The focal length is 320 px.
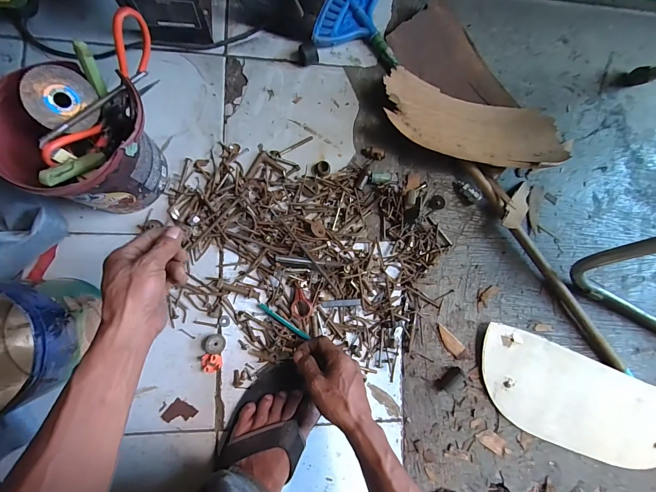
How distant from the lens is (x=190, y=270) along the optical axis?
1.633 feet

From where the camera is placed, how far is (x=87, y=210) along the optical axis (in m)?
0.485

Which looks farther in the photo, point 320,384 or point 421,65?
point 421,65

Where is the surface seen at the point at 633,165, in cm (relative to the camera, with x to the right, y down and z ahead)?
(57.9, -15.1, 60.8)

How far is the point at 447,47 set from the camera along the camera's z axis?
58.3 cm

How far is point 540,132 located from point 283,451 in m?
0.655

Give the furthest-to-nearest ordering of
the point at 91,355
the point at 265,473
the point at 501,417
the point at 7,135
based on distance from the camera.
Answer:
1. the point at 501,417
2. the point at 265,473
3. the point at 7,135
4. the point at 91,355

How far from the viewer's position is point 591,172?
59.8 centimetres

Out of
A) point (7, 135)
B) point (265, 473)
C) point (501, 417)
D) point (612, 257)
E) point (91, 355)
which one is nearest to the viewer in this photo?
point (91, 355)

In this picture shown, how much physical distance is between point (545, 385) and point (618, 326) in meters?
0.187

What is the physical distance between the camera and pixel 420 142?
51.8 centimetres

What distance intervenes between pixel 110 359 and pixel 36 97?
0.293 metres

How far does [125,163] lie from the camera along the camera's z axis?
38.7cm

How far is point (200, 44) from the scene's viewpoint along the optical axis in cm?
53.0

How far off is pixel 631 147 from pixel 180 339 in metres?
0.876

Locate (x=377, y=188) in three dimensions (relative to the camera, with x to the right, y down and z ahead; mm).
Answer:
(83, -95, 537)

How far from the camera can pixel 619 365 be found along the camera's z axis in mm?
553

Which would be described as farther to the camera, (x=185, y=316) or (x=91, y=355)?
(x=185, y=316)

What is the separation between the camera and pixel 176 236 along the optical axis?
0.383m

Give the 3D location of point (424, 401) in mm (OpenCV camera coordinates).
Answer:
(166, 266, 542)

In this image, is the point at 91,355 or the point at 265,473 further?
the point at 265,473

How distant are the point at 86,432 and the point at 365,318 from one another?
0.373 meters

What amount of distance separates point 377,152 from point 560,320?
445mm
